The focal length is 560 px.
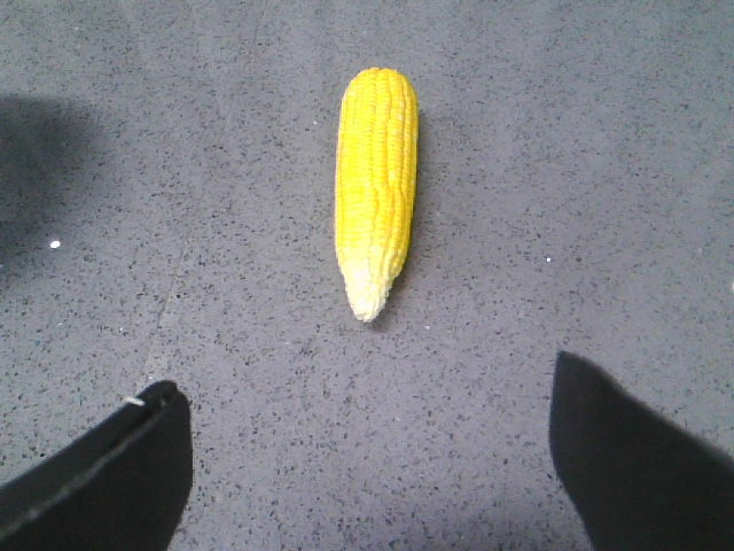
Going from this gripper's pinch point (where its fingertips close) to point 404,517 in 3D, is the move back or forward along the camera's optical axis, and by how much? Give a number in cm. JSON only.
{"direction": "forward", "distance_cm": 14.0}

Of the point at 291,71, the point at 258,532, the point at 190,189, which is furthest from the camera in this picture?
the point at 291,71

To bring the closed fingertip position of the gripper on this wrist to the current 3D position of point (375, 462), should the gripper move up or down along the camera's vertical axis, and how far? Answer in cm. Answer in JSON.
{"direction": "down", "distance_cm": 6.3}

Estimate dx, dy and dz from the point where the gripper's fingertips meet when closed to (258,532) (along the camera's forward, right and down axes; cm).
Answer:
(13.7, -5.0, 8.8)

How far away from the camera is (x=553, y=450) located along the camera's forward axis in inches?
4.68

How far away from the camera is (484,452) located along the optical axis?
272 mm

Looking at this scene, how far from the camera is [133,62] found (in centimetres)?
45.6

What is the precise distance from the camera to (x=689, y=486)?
73mm

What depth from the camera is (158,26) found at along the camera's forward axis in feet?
1.59

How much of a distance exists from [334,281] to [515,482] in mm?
143

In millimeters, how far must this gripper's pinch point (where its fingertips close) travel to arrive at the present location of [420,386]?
181

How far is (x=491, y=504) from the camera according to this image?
0.849 feet

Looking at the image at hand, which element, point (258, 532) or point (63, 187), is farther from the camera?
point (63, 187)

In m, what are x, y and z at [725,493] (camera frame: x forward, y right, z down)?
(0.070, 0.045, 0.028)

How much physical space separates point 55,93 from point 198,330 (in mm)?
250

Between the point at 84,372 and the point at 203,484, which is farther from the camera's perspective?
the point at 84,372

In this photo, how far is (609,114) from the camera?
41.4cm

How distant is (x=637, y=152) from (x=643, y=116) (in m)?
0.04

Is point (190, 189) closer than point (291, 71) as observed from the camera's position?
Yes

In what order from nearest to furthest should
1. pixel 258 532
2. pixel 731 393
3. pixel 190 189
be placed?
1. pixel 258 532
2. pixel 731 393
3. pixel 190 189

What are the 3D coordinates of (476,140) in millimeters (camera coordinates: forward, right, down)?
(400, 80, -86)

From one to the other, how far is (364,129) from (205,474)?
0.21m

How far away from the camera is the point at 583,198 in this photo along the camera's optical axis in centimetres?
36.7

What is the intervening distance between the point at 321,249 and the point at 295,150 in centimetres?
8.9

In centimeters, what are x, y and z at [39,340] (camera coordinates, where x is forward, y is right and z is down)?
(31.0, -17.6, 4.2)

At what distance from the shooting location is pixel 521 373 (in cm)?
29.6

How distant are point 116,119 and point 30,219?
0.10m
